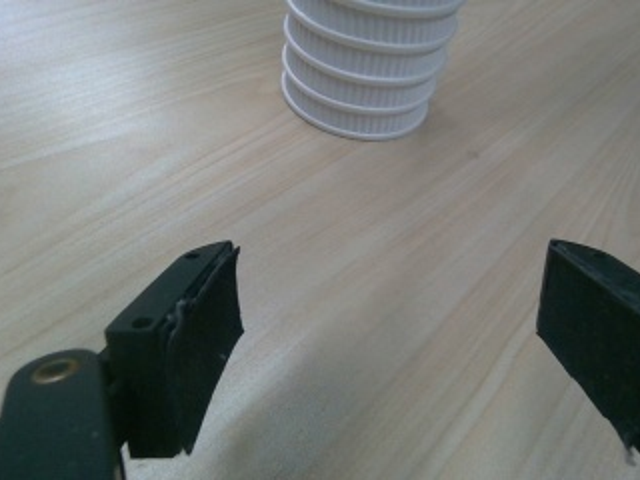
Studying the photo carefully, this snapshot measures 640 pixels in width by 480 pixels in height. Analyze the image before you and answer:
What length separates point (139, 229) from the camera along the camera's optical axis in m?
0.165

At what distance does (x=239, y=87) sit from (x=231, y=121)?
1.12 inches

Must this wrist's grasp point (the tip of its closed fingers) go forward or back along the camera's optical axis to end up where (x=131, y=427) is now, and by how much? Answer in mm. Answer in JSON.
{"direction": "back", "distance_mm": 43}

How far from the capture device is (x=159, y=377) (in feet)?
0.221

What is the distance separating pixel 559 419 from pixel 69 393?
142mm

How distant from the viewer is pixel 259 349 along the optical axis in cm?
14.2

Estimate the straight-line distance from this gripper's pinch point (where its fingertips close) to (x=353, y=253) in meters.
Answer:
0.057

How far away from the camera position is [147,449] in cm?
7.1

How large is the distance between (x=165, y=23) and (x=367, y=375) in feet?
0.752

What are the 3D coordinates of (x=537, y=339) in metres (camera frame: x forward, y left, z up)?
(0.154, -0.080, -0.036)

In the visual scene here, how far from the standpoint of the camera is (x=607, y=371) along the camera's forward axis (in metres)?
0.071

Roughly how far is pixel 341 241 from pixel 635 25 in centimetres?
36.6

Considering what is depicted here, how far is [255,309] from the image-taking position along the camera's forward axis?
150 mm

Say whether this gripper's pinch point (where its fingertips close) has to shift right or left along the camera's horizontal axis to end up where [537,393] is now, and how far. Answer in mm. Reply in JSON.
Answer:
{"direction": "right", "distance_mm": 57}

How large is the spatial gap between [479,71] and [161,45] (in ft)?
0.618

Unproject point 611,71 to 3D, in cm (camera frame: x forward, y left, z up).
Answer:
(29.3, -20.7, 12.0)

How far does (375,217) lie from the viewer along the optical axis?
182 mm

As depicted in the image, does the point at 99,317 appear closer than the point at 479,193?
Yes

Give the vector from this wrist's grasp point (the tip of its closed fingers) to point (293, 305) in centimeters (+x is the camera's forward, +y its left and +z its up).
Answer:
(4.0, 2.6, -1.5)

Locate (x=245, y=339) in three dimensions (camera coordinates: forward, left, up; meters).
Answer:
(0.144, 0.024, -0.032)

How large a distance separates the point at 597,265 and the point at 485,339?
81 millimetres

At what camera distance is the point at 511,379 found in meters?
0.144

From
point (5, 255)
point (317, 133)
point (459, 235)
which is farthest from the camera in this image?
point (317, 133)

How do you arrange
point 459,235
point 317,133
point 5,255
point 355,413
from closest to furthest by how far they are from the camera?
point 355,413
point 5,255
point 459,235
point 317,133

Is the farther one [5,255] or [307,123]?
[307,123]

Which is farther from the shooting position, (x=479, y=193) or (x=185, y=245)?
(x=479, y=193)

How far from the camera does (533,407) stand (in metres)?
0.139
